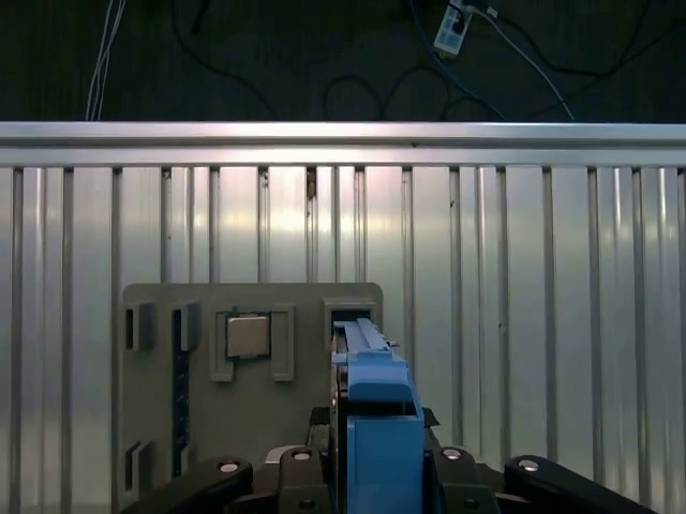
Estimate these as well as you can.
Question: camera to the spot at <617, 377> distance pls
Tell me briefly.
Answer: The spot at <617, 377> is at a depth of 0.36 m.

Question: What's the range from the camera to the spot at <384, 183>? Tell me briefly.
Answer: The spot at <384, 183> has a depth from the camera of 0.36 m.

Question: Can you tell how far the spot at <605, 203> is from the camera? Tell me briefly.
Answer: The spot at <605, 203> lies at roughly 0.36 m from the camera.

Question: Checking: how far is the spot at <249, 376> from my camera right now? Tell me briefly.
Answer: The range from the camera to the spot at <249, 376> is 0.34 m.

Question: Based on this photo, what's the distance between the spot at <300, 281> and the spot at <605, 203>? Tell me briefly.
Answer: The distance separating the spot at <300, 281> and the spot at <605, 203> is roughly 0.27 m.

